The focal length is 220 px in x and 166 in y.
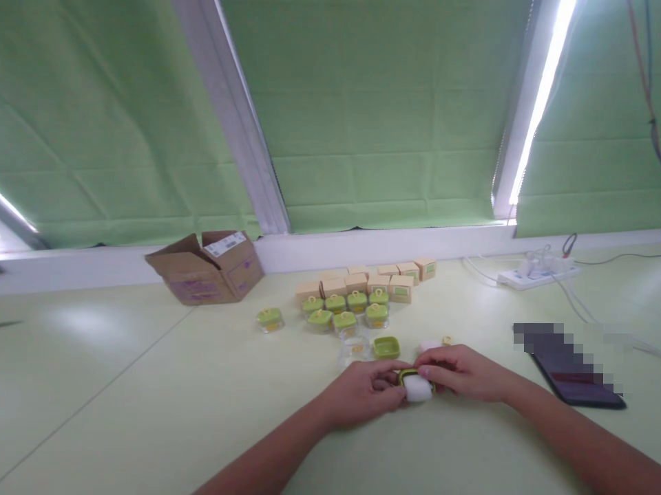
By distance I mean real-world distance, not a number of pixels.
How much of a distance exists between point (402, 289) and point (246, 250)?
478 mm

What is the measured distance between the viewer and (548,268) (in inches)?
18.74

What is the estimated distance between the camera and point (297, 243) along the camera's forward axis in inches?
29.93

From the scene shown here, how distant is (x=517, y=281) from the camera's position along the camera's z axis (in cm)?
49.0

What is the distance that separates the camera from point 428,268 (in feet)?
1.886

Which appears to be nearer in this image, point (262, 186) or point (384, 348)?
point (384, 348)

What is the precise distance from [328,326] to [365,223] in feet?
1.492

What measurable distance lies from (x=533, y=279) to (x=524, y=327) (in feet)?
0.735

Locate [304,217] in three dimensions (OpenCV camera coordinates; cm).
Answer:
(-7.8, -12.8, 75.6)

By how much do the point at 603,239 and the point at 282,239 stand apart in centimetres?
105.4

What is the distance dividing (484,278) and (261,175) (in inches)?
29.21

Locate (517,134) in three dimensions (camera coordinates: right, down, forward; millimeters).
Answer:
(535, -435, 560)

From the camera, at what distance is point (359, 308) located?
0.488m

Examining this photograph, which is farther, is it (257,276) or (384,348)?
(257,276)

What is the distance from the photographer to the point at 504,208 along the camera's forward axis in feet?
2.186

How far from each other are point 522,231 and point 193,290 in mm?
975

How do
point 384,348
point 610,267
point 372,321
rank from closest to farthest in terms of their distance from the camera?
point 384,348 < point 372,321 < point 610,267

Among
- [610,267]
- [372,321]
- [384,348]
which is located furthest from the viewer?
[610,267]

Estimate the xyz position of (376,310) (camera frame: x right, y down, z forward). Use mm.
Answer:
(93, 168, 437)

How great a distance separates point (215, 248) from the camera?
613mm

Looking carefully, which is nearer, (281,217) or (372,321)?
(372,321)

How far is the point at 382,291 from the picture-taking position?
1.615ft

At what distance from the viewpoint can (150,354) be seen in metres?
0.506
